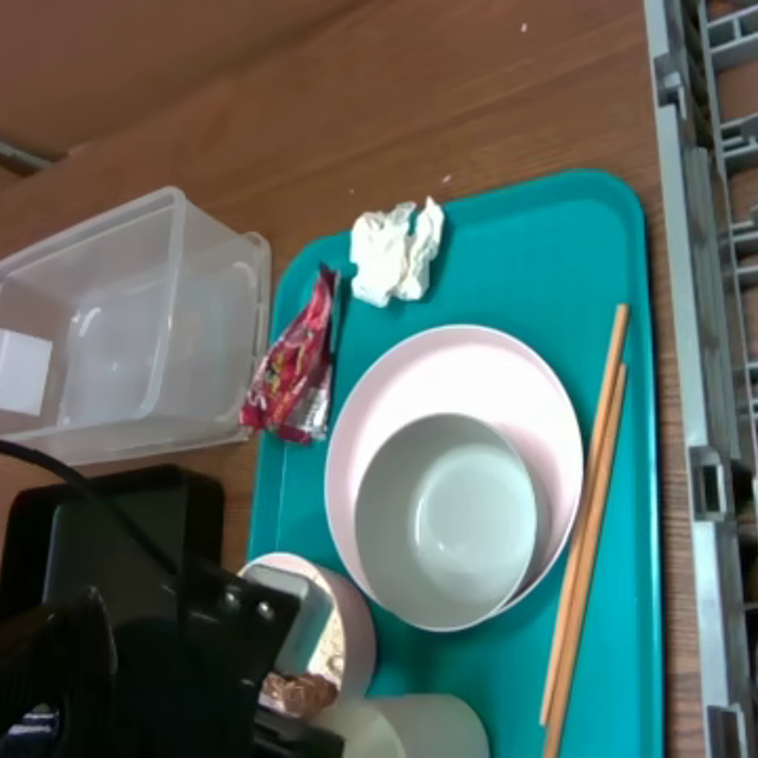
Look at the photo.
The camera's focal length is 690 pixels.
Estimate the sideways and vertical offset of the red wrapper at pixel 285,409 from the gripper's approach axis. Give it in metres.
left: 0.109 metres, then down: 0.158 metres
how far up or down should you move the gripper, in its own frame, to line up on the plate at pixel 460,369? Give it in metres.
down: 0.111 metres
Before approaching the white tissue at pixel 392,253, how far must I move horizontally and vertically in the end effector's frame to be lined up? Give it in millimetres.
left: 30 millimetres, then down: 48 millimetres
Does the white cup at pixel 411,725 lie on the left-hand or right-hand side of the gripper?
left
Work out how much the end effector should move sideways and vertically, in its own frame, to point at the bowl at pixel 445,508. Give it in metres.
right: 0.007 metres, then down: 0.186 metres
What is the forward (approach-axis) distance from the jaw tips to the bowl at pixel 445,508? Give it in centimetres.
29.0 centimetres
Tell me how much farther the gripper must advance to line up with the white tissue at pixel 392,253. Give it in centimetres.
39.4 centimetres
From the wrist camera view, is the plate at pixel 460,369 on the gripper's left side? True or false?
false
